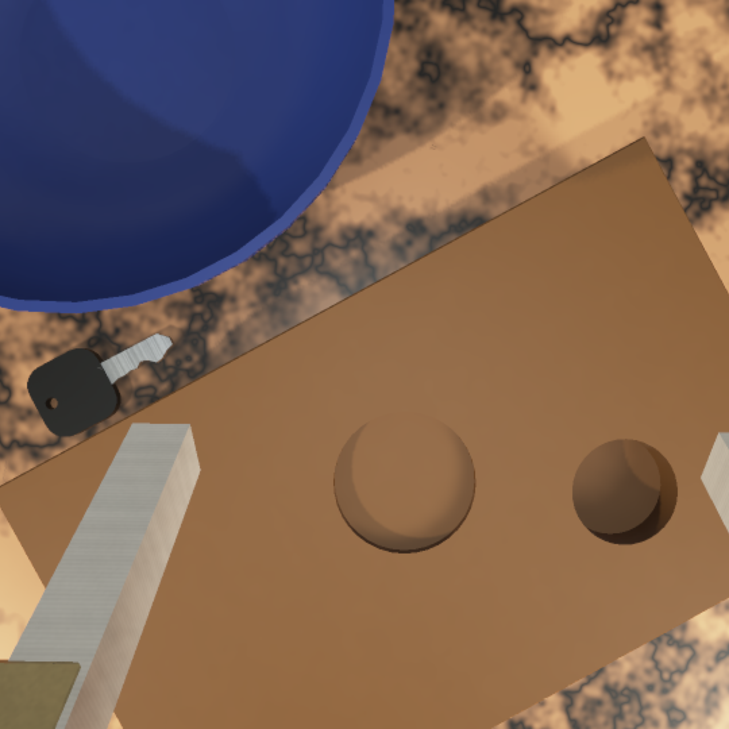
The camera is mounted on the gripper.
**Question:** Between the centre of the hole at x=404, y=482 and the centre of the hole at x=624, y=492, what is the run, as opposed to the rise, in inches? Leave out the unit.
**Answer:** 2.3

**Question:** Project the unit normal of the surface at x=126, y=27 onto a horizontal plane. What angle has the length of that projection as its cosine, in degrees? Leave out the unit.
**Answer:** 90

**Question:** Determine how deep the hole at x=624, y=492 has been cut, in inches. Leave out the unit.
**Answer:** 0.4

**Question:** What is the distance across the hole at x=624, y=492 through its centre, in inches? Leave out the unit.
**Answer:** 1.1

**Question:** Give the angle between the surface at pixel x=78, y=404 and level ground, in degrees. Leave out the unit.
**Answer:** 0

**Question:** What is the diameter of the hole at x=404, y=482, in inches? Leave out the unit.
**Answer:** 1.5

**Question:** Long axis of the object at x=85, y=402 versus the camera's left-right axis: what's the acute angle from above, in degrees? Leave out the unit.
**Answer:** 28

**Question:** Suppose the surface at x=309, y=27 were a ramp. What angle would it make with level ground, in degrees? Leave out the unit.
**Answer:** 34

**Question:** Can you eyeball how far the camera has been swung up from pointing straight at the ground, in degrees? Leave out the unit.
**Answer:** 2

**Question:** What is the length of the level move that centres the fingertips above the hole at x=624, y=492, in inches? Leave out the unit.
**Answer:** 2.2

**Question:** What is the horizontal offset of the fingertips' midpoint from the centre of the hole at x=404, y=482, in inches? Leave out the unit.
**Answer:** 0.7

